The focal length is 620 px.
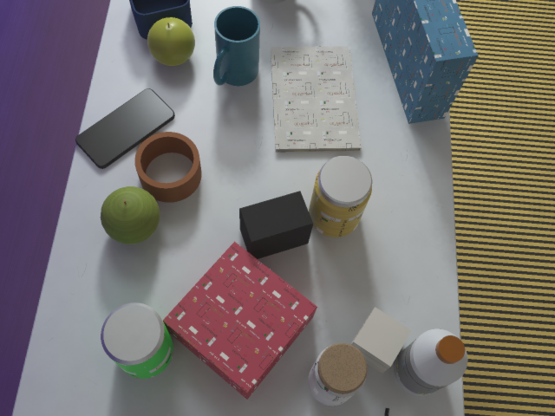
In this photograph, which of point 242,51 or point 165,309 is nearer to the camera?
point 165,309

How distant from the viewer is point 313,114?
0.979m

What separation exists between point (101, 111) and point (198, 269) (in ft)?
1.010

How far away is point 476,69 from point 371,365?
161.8 centimetres

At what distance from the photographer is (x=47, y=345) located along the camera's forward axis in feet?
2.702

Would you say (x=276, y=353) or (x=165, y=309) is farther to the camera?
(x=165, y=309)

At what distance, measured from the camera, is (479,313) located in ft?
5.940

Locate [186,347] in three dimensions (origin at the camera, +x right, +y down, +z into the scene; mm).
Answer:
(-120, 185, 822)

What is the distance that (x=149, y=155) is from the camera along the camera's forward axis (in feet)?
3.036

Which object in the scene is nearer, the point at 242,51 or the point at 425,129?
the point at 242,51

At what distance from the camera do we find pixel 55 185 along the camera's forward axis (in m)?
1.148

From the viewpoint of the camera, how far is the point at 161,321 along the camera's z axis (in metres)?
0.736

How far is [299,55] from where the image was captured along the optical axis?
102.6cm

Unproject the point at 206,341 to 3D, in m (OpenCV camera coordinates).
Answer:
(-0.089, 0.167, 0.777)

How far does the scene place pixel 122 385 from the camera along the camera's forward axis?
31.79 inches

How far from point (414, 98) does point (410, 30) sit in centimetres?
10.1

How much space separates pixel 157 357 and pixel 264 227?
215mm
